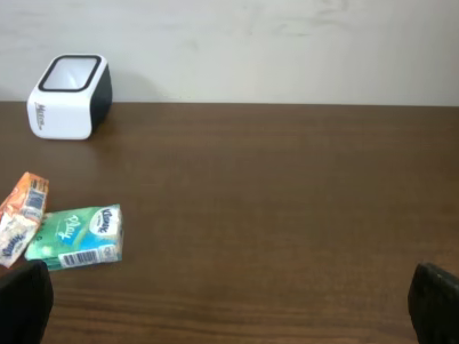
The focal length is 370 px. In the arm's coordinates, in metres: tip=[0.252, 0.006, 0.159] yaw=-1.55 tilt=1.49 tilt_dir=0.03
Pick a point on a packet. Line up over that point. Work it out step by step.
Packet: pixel (78, 241)
Going straight down, the gripper lands: below the picture
Error right in the picture ≈ -0.131 m
Error up in the picture ≈ 0.166 m
Picture right, in the arm's axes = (cos(yaw), sin(yaw)) = (cos(-1.55), sin(-1.55)) = (0.021, -1.000)
Picture up, in the arm's axes = (-sin(yaw), cos(yaw)) = (1.000, 0.021)
Move = error right × picture right + error up × picture up = -0.131 × (0.021, -1.000) + 0.166 × (1.000, 0.021) = (0.163, 0.134) m
Goal = tip + move = (0.252, 0.006) + (0.163, 0.134) = (0.415, 0.140) m
Distance to move = √(0.163² + 0.134²) = 0.211 m
Already lined up (within 0.02 m)? 0.211 ≥ 0.02, so no
